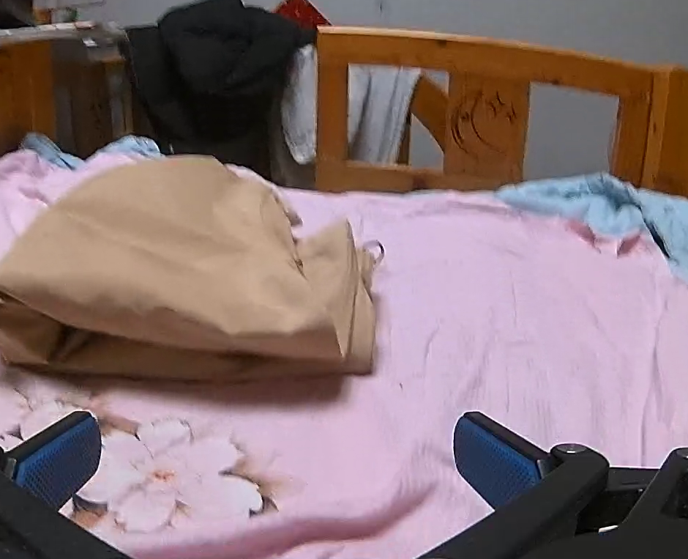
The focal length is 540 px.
Of the pair point column 580, row 154 and point column 548, row 278, the one farther out is point column 580, row 154.
In the depth comparison of point column 449, row 43 and point column 451, row 319, the closer one is point column 451, row 319.
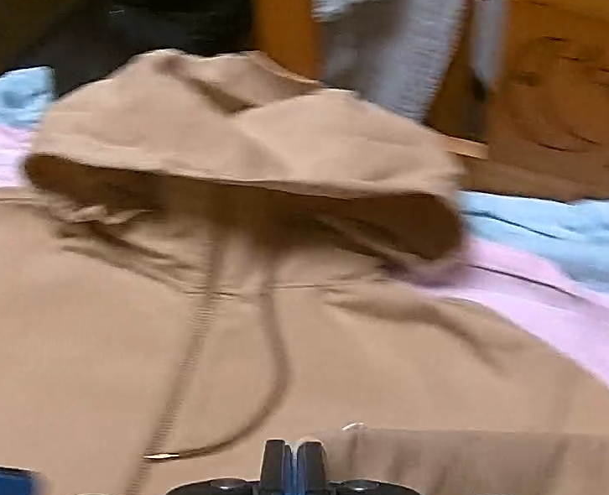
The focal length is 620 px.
Of the pair point column 539, row 295 and point column 86, row 447, the one farther out is point column 539, row 295.
In the depth comparison of point column 328, row 159 and point column 138, row 11, the closer one is point column 328, row 159.
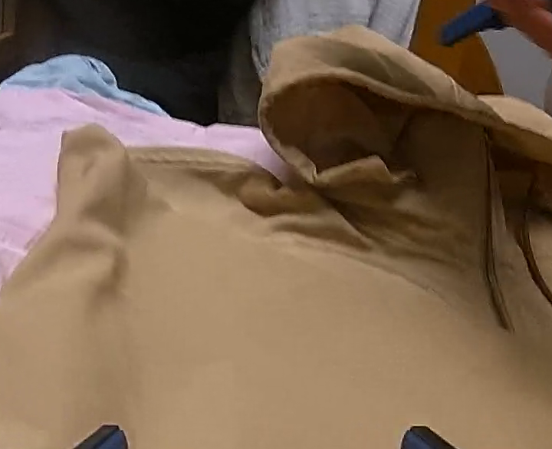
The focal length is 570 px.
Of the pair point column 542, row 284 and point column 54, row 292, the one farther out is point column 542, row 284.
In the depth comparison of point column 236, row 50 and point column 392, row 325, the closer one is point column 392, row 325.
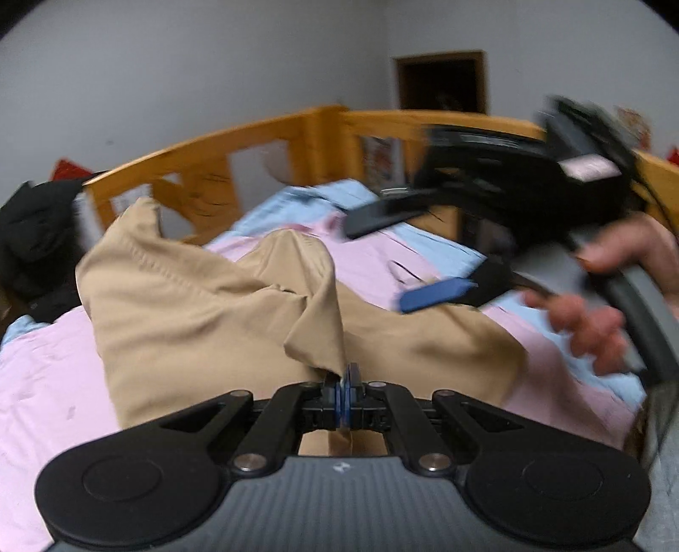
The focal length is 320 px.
Of the pair point column 221, row 448 and point column 445, row 88, the one farther out is point column 445, row 88.
In the depth comparison of point column 269, row 206 and point column 92, row 384, the closer one is point column 92, row 384.
